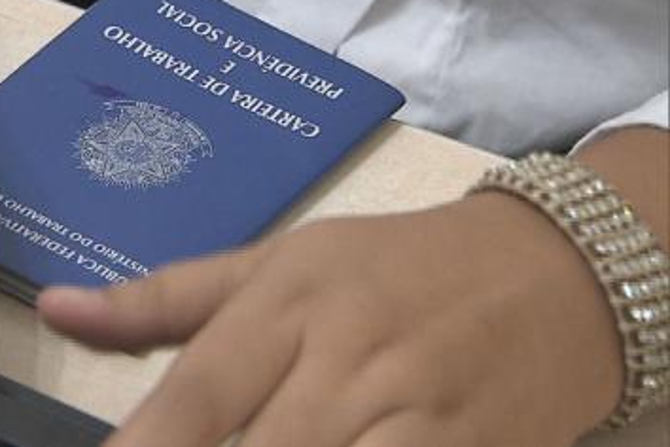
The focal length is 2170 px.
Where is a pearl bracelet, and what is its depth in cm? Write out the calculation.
Pixel: (610, 266)
Edges: (547, 154), (669, 400)
Span in pixels = √((669 - 547)² + (400 - 154)²) = 275 px
Actual span ≈ 6.3 cm
Distance = focal length × actual span / span in pixels = 2170 × 6.3 / 275 = 49.7 cm
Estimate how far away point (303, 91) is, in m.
0.57
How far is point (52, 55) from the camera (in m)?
0.57
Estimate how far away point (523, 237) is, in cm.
49.7
